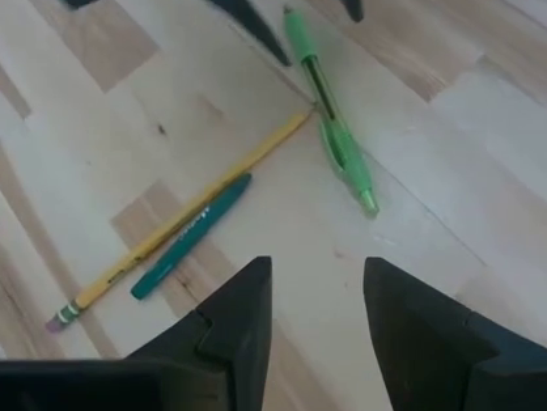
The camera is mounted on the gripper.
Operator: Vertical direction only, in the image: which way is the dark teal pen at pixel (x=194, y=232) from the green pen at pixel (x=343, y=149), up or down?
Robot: down
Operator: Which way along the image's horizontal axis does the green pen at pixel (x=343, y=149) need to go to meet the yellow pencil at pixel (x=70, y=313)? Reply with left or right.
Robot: left
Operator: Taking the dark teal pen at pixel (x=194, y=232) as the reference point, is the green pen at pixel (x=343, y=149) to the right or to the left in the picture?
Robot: right
